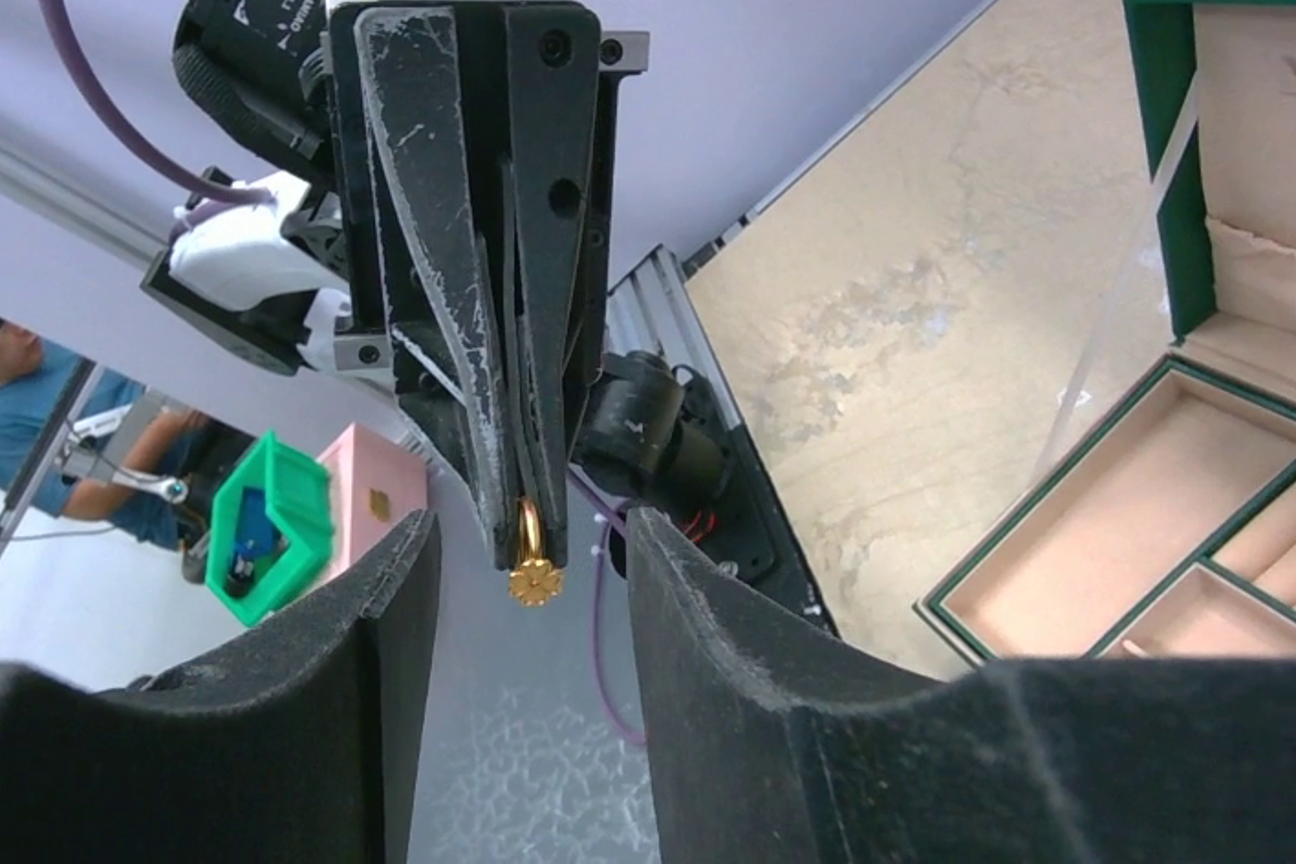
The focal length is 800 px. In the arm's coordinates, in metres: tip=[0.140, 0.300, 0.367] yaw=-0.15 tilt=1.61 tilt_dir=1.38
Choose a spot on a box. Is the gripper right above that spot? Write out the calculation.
Box: at (1137, 562)
Going straight down, the gripper lands at: (1164, 858)
Offset right in the image ~ 0.050 m, after correcting for the viewing angle (in raw pixels, the point is left of the landing spot)
Offset up in the image ~ 0.102 m
Image right, in the arm's axes = (cos(yaw), sin(yaw)) = (cos(-0.15), sin(-0.15)) = (0.989, -0.149)
Image up, in the arm's axes = (-sin(yaw), cos(yaw)) = (0.149, 0.989)
Move = offset right * image right + offset up * image up = 0.050 * (0.989, -0.149) + 0.102 * (0.149, 0.989) = (0.065, 0.093) m
Goal = tip + move = (0.140, 0.300) + (0.065, 0.093) = (0.205, 0.393) m
Distance to move = sqrt(0.065**2 + 0.093**2) = 0.113 m
Lined up (within 0.02 m)? 0.113 >= 0.02, so no
